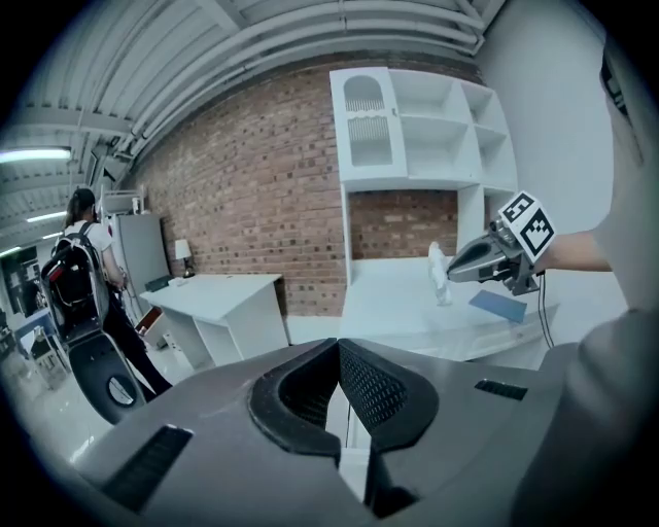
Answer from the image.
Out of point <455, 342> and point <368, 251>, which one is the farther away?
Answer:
Point <368, 251>.
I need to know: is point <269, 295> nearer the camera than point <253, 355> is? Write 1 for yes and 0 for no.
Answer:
0
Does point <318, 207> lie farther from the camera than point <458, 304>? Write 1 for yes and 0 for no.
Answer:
1
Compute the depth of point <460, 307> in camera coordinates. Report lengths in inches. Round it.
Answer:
About 18 inches.
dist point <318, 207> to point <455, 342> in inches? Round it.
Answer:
About 39 inches.
